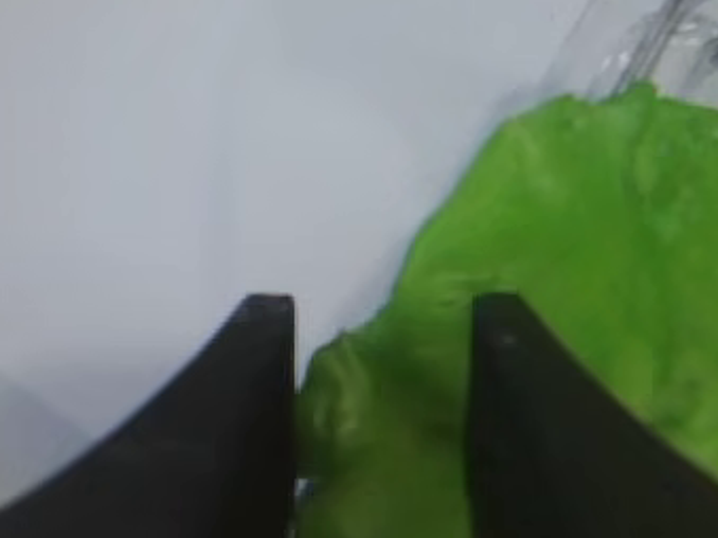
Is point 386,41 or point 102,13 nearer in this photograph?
point 386,41

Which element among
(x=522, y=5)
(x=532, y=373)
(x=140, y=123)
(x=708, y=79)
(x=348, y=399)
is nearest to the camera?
(x=532, y=373)

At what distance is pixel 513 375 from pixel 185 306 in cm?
14.2

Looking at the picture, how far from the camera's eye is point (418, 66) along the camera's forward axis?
0.23 m

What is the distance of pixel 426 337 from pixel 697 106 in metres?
0.05

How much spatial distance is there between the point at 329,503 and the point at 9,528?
0.06 m

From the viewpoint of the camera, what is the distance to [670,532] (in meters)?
0.07

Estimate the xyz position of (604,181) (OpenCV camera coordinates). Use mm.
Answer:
(31, -11, 130)

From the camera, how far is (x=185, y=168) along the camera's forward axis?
0.24 meters

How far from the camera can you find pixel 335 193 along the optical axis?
0.22 metres

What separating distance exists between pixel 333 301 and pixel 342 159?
0.103 ft

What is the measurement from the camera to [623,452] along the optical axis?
84 millimetres

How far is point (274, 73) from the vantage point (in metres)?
0.24

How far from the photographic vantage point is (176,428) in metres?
0.09

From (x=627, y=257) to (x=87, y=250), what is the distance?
0.475ft

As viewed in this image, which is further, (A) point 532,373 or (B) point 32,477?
(B) point 32,477

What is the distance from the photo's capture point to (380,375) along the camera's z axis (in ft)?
0.40

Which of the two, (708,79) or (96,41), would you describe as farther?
(96,41)

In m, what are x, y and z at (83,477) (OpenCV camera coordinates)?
(-0.020, 0.015, 0.080)

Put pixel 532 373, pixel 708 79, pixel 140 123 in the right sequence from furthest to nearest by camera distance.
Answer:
pixel 140 123
pixel 708 79
pixel 532 373

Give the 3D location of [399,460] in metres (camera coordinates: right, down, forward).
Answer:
(0.005, 0.022, 0.123)

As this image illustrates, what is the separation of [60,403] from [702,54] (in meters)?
0.16

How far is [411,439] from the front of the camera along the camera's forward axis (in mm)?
124
